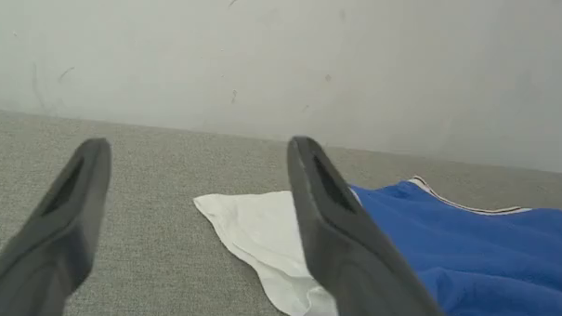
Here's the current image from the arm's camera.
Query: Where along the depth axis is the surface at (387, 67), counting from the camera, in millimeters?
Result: Its depth is about 655mm.
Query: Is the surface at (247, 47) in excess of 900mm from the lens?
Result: nope
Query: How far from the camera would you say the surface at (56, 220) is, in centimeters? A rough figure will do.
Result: 8cm or so.
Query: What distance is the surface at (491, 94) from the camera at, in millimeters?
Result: The depth is 718mm.
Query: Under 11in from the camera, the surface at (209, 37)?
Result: nope
